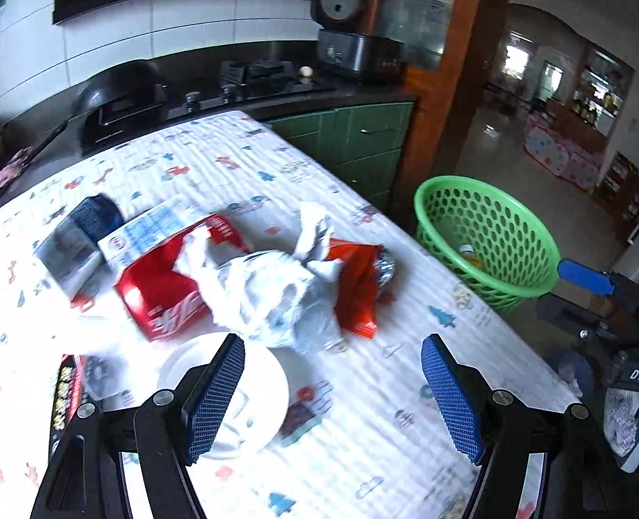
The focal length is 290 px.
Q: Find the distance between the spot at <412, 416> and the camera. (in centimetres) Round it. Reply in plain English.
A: Seen from the camera, the spot at <412, 416> lies at a depth of 19 centimetres.
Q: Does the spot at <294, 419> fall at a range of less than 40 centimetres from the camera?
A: yes
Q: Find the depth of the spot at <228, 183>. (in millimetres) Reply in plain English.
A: The estimated depth of the spot at <228, 183> from the camera is 375 millimetres.
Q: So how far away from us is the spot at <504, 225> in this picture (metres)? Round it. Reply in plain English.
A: Looking through the camera, the spot at <504, 225> is about 0.49 metres away.
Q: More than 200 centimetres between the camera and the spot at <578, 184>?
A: yes
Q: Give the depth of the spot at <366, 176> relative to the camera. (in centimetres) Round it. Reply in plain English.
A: The spot at <366, 176> has a depth from the camera of 110 centimetres.
